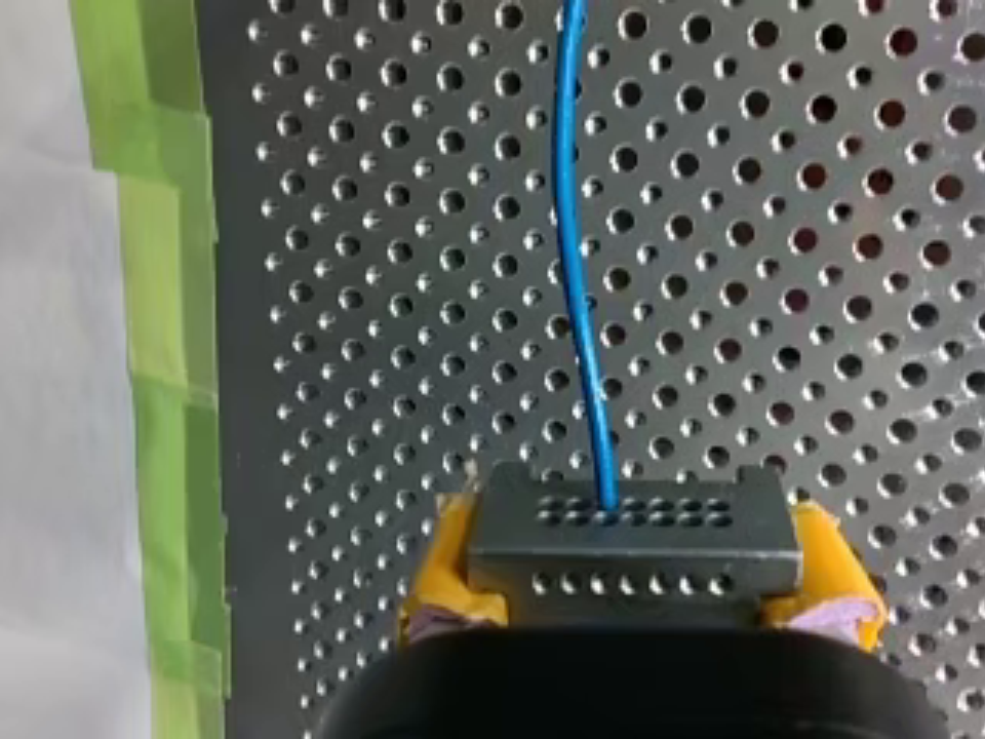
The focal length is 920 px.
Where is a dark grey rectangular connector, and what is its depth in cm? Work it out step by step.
Position in the image: (669, 561)
Endpoints: (472, 545), (795, 545)
Apparent size = 795 - 472 = 323 px
Actual size ≈ 3.9 cm
Depth = focal length · actual size / apparent size = 920 · 3.9 / 323 = 11.1 cm
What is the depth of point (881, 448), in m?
0.313
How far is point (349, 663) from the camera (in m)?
0.403
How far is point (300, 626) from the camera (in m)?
0.405
